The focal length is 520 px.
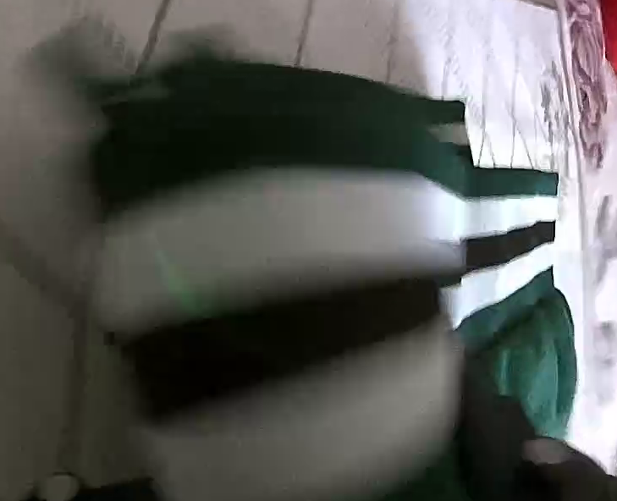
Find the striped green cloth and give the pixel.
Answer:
[279, 250]

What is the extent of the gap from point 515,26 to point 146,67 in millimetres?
354

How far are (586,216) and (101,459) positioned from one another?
0.608 metres

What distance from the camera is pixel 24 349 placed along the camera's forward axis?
127 millimetres

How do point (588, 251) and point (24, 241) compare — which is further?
point (588, 251)

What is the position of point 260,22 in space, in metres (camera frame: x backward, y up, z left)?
(-0.185, 0.088, 0.021)

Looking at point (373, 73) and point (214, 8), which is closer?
point (214, 8)

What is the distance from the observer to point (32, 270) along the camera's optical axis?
5.07 inches

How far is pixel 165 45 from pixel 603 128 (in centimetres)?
73.4

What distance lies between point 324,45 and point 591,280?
545mm

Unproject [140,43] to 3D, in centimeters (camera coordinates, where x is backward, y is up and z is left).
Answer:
(-14.9, 6.4, 5.6)

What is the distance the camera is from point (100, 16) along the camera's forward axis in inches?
5.41

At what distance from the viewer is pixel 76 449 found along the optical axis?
0.137 meters

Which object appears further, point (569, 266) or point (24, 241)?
point (569, 266)

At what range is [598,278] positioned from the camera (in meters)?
0.631

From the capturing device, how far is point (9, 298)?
0.124m

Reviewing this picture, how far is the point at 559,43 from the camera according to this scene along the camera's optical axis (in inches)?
19.50

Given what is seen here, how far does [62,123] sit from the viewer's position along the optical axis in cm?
13.3
